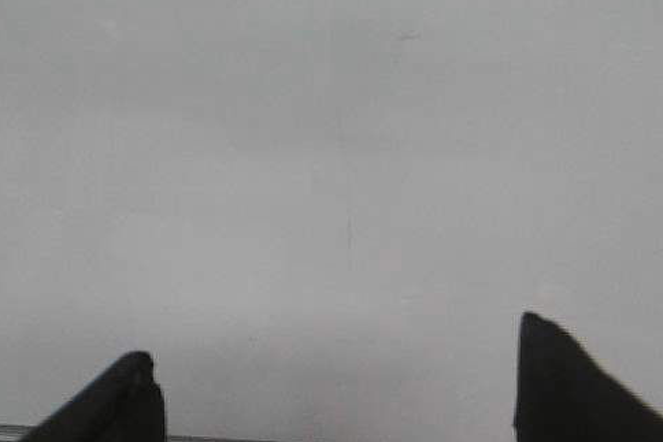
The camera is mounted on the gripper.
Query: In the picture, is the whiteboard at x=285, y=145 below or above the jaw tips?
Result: Above
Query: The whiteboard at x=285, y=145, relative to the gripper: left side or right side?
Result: Left
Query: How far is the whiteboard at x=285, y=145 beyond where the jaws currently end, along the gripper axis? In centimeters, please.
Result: 20.8 cm
